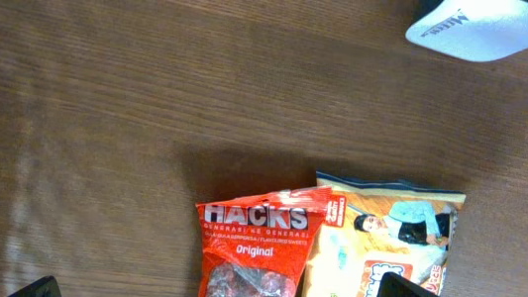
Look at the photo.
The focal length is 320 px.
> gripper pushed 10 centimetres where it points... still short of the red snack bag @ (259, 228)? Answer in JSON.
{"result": true}
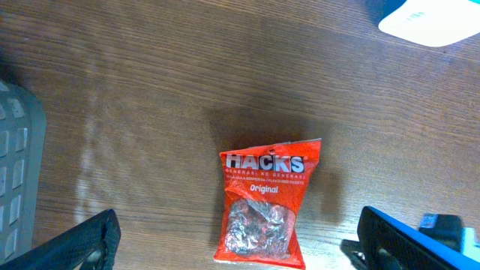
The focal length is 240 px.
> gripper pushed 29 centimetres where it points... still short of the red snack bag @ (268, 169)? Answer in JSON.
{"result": false}
